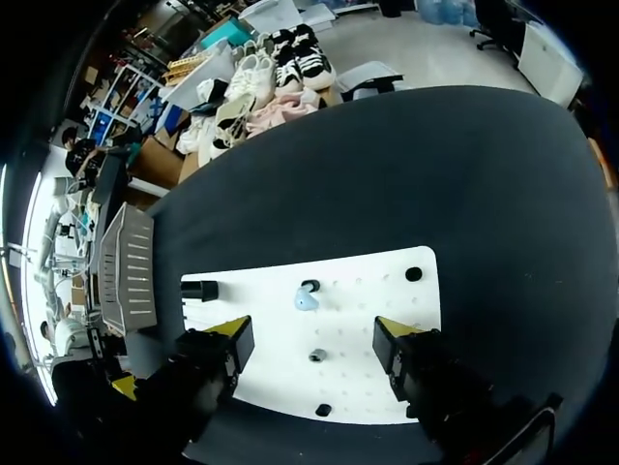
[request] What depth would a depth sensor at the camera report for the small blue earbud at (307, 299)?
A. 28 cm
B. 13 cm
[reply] B. 13 cm
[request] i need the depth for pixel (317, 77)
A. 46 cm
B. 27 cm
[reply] A. 46 cm
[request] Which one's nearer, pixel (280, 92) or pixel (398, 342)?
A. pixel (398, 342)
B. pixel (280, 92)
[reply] A. pixel (398, 342)
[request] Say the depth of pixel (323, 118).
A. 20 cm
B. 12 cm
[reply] A. 20 cm
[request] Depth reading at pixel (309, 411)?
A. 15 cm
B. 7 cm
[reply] A. 15 cm
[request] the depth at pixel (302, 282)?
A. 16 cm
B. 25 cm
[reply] A. 16 cm
